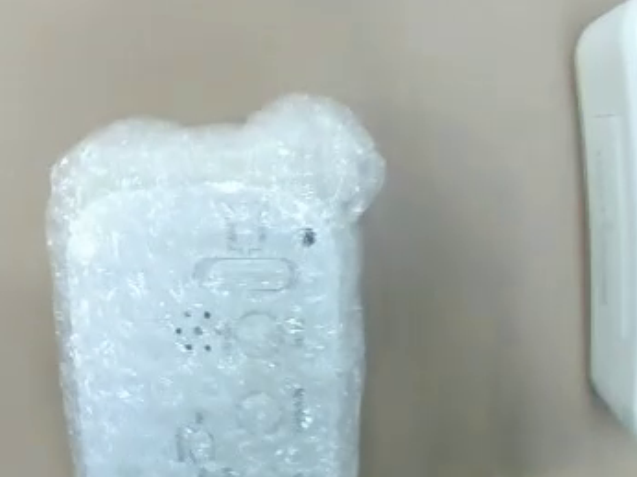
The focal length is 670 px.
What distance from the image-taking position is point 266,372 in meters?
0.17

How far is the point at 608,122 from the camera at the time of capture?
18.0cm

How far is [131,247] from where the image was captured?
161 millimetres

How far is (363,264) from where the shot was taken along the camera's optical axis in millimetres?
213

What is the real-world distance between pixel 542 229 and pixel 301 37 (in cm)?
9.8

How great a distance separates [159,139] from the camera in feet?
0.56

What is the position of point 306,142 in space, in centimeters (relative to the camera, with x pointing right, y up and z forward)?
(-0.3, 2.4, 16.9)

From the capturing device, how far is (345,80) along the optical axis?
20.7 cm

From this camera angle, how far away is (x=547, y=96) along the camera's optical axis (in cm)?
20.6

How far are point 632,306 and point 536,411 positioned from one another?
0.200 feet

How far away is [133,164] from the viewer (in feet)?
0.54

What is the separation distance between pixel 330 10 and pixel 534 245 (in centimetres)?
10.0

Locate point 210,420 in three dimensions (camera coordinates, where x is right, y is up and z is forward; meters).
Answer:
(-0.028, -0.047, 0.166)

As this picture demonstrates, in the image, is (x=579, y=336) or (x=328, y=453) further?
(x=579, y=336)

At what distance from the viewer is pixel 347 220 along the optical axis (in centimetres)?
16.9

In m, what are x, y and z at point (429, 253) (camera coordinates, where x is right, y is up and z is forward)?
(0.036, -0.004, 0.212)

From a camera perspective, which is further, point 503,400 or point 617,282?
point 503,400

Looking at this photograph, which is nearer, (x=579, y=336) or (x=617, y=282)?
(x=617, y=282)

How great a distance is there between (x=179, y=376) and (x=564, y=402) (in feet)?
0.44

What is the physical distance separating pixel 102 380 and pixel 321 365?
5.7 cm

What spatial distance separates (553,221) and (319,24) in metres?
0.10
